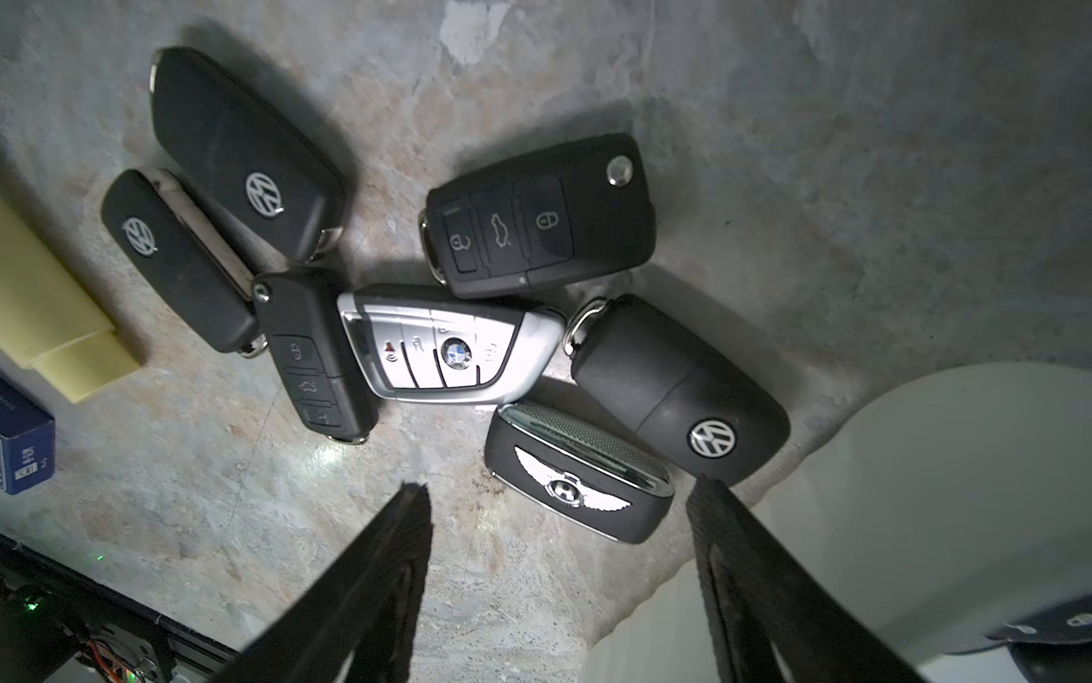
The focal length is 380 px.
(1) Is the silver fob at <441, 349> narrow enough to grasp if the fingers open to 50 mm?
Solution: Yes
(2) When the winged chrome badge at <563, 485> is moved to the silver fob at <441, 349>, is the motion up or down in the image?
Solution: Up
